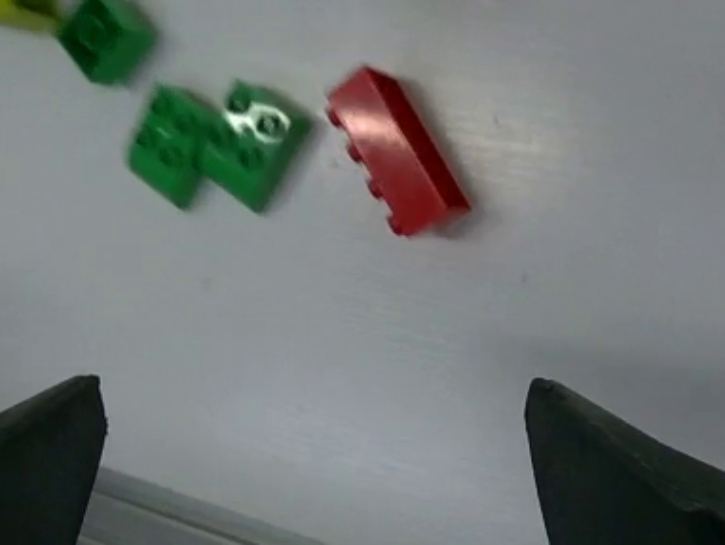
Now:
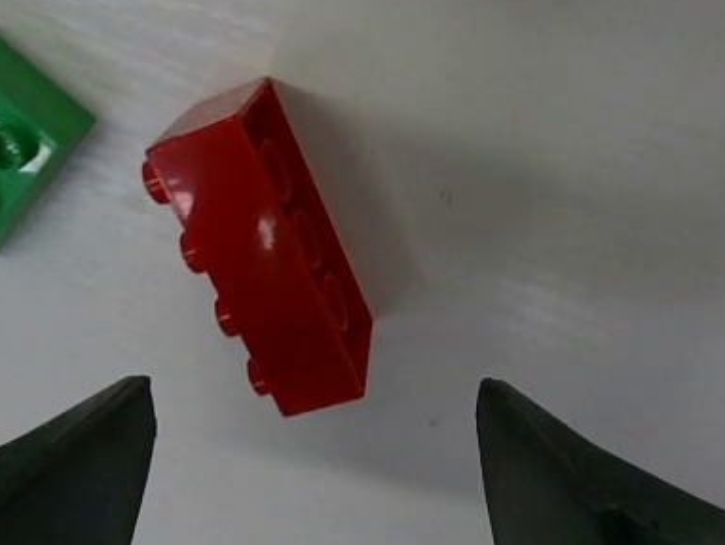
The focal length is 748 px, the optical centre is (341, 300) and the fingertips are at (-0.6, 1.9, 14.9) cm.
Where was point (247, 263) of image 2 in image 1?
[380, 149]
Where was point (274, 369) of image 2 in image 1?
[400, 210]
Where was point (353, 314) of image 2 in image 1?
[447, 187]
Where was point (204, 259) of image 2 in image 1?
[360, 153]
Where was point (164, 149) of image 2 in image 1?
[336, 95]
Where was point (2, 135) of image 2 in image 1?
[264, 116]
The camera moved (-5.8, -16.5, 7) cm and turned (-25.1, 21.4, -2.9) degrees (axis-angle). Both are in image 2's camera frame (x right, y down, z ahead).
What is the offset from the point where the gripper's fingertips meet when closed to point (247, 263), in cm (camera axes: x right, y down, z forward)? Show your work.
In image 1: (380, 149)
Lens distortion: small
With the camera's turn undone = (380, 149) rotated by (25.1, -21.4, 2.9) degrees = (83, -286)
Shift in y = -286 − 263 = -549 px
Pixels from centre = -286 − 300 = -586 px
Depth = (focal length × move down − pixels from centre × move ahead) ÷ shift = (748 × (-16.5) − (-586) × 7) ÷ (-549) = (-12342 − (-4102)) ÷ (-549) = -8240 ÷ (-549) = 15.0 cm
Right of the camera = (x − centre x) × depth ÷ focal length = (247 − 341) × 15.0 ÷ 748 = -1.9 cm
Down from the camera = (y − centre y) × depth ÷ focal length = (263 − 300) × 15.0 ÷ 748 = -0.7 cm
Offset = (right, down, depth) − fingertips = (-1.9, -0.7, 15.0) − (-0.6, 1.9, 14.9) = (-1.3, -2.6, 0.1) cm
Between the fingers? no
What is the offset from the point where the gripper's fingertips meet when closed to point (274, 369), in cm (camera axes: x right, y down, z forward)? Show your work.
In image 1: (400, 210)
Lens distortion: small
With the camera's turn undone = (400, 210) rotated by (25.1, -21.4, 2.9) degrees = (109, -188)
Shift in y = -188 − 369 = -557 px
Pixels from centre = -188 − 300 = -488 px
Depth = (focal length × move down − pixels from centre × move ahead) ÷ shift = (748 × (-16.5) − (-488) × 7) ÷ (-557) = (-12342 − (-3416)) ÷ (-557) = -8926 ÷ (-557) = 16.0 cm
Right of the camera = (x − centre x) × depth ÷ focal length = (274 − 341) × 16.0 ÷ 748 = -1.4 cm
Down from the camera = (y − centre y) × depth ÷ focal length = (369 − 300) × 16.0 ÷ 748 = 1.5 cm
Offset = (right, down, depth) − fingertips = (-1.4, 1.5, 16.0) − (-0.6, 1.9, 14.9) = (-0.8, -0.4, 1.1) cm
Between the fingers? maybe
